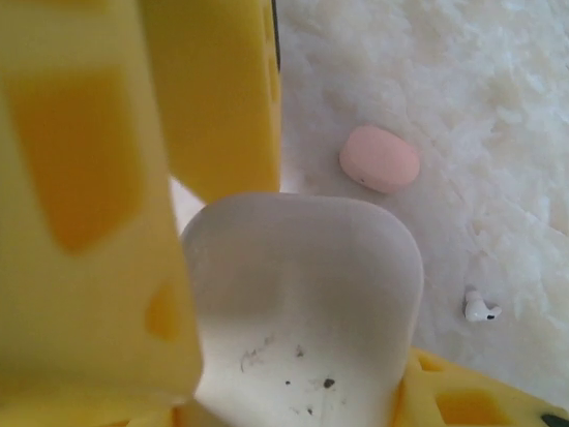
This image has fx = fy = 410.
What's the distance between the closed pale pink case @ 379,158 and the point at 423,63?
13.2 cm
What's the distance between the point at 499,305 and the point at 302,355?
29.9 cm
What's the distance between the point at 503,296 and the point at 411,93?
18.5 cm
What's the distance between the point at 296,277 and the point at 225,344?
1.7 cm
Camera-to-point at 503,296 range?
About 31.6 cm from the camera.
